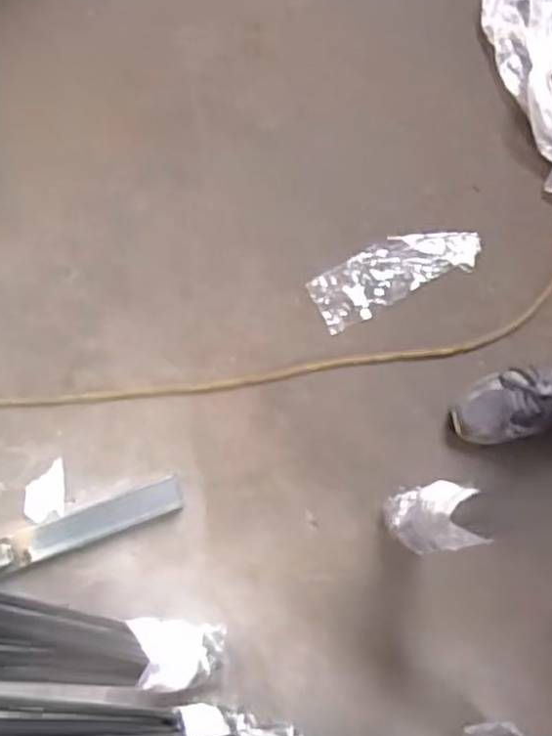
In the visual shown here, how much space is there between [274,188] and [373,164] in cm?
16.8

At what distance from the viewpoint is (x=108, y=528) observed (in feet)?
3.491

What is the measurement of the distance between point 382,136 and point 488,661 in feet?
2.655

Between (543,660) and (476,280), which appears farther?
(476,280)

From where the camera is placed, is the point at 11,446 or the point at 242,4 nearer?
the point at 11,446

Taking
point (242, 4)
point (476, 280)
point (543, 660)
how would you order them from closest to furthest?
point (543, 660), point (476, 280), point (242, 4)

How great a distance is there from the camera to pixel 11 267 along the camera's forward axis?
1167 millimetres

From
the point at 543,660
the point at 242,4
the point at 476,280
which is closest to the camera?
the point at 543,660

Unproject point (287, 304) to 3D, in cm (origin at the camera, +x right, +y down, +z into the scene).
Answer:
(1.6, -10.3, 116.0)

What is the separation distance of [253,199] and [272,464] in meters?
0.427

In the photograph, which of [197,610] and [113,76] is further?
[113,76]

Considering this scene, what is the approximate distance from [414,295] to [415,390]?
0.496 ft

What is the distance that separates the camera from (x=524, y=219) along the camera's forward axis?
46.27 inches

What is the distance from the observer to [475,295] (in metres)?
1.160

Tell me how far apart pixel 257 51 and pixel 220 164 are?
0.680 feet

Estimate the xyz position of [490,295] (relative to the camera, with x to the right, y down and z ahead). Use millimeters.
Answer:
(331, -115, 1158)

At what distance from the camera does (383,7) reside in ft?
4.213

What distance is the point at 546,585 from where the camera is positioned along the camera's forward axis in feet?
3.494

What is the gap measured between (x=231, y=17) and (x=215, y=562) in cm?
95.1

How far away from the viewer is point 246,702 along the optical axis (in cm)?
106.0

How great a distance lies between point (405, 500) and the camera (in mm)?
1079

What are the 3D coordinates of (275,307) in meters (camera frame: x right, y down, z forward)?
(-0.004, -0.098, 1.159)

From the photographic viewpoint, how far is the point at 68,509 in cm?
109.4
